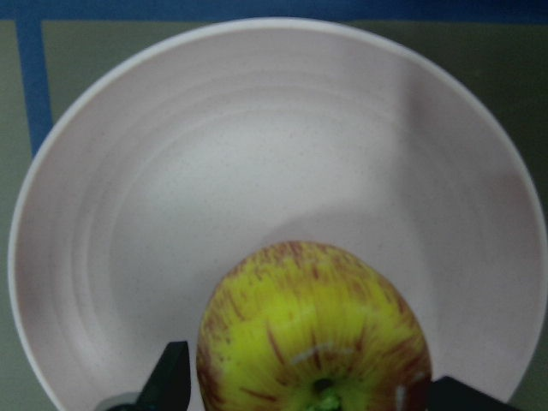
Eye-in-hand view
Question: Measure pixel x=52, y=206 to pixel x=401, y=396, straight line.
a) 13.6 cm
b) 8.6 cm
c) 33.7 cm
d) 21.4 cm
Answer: a

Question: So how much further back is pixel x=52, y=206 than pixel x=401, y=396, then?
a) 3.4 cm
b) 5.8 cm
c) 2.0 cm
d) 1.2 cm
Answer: a

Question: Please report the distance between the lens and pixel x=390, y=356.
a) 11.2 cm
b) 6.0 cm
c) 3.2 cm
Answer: a

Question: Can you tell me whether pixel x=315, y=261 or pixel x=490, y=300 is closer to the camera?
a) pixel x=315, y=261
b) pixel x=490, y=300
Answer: a

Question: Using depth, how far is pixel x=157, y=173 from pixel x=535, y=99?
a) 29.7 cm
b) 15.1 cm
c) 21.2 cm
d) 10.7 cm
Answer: b

